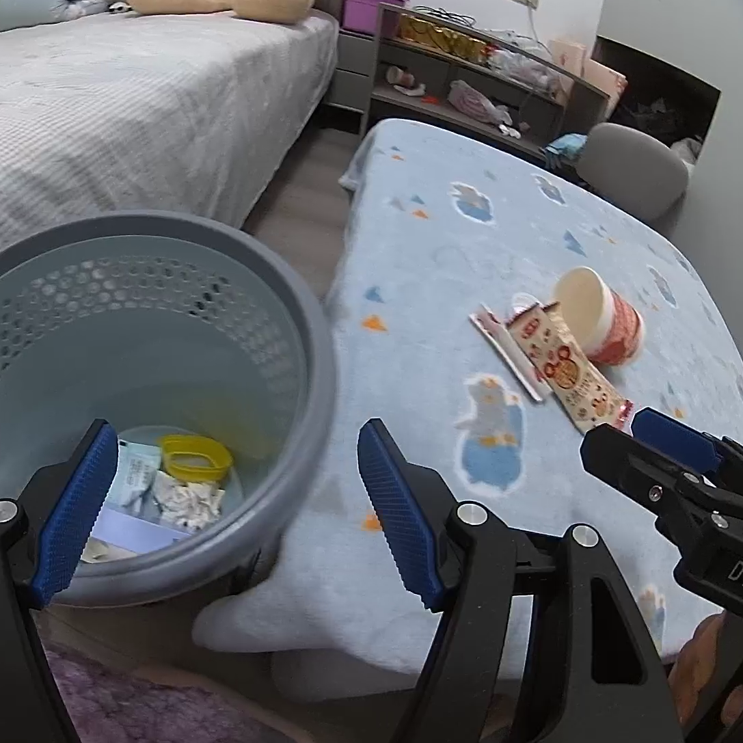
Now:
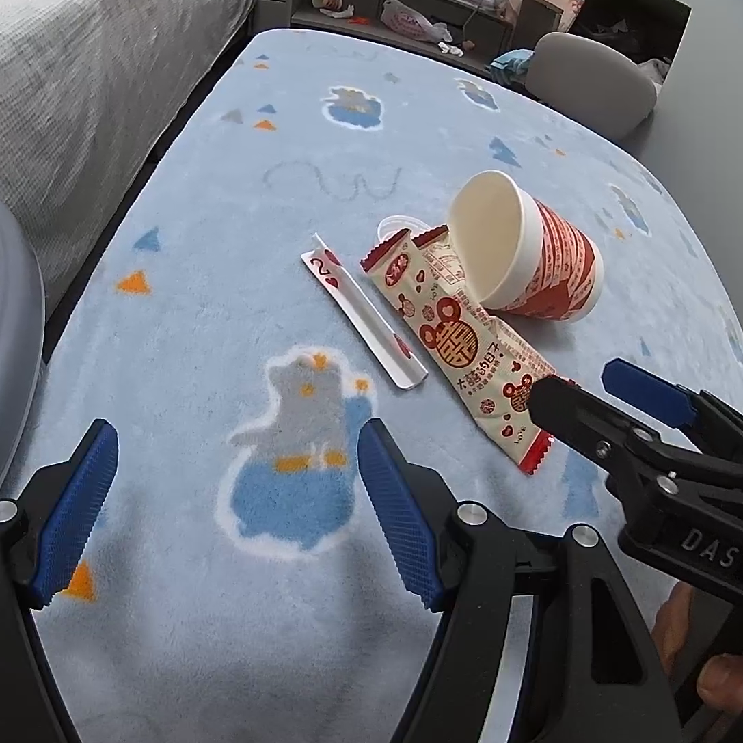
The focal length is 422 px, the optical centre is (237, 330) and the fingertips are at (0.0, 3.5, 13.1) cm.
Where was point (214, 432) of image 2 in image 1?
[445, 420]
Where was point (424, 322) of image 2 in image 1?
[547, 361]
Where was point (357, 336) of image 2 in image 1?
[509, 369]
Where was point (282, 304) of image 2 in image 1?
[465, 345]
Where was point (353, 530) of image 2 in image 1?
[523, 480]
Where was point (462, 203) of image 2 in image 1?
[562, 287]
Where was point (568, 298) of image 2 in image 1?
[624, 349]
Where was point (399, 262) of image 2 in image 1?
[532, 324]
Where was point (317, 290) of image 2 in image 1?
[482, 338]
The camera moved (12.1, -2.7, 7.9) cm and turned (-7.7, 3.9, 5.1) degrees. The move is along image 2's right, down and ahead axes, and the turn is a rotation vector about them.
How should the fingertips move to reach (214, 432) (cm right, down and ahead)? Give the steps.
Same point in image 1: (445, 420)
Lens distortion: too large to triangulate
Depth by eye ≈ 15.8 cm
Right of the camera = (x - centre x) · depth / focal length = (214 - 237) · 15.8 / 422 = -0.9 cm
Down from the camera = (y - centre y) · depth / focal length = (432 - 330) · 15.8 / 422 = 3.8 cm
From the fingertips = (right, down, depth) - fingertips = (-0.9, 3.8, 15.8) - (0.0, 3.5, 13.1) = (-0.9, 0.3, 2.7) cm
Between the fingers? no
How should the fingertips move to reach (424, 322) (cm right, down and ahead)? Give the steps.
Same point in image 1: (547, 361)
Lens distortion: too large to triangulate
Depth by eye ≈ 17.2 cm
Right of the camera ≈ 8.2 cm
Down from the camera ≈ -0.3 cm
From the fingertips = (right, down, depth) - fingertips = (8.2, -0.3, 17.2) - (0.0, 3.5, 13.1) = (8.2, -3.8, 4.1) cm
Between the fingers? no
